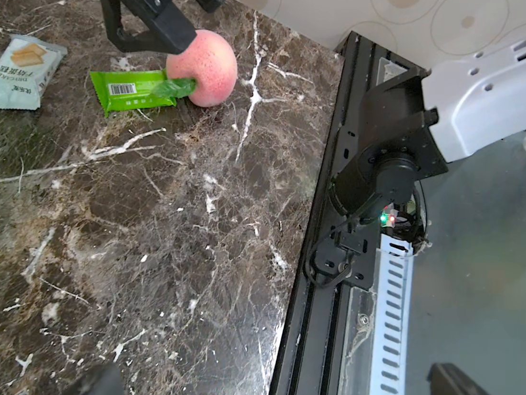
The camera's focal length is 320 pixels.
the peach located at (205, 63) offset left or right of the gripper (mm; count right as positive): -70
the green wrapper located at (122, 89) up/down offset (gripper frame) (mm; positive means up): +27
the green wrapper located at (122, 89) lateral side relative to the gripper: left
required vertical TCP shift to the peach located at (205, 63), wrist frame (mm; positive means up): +52
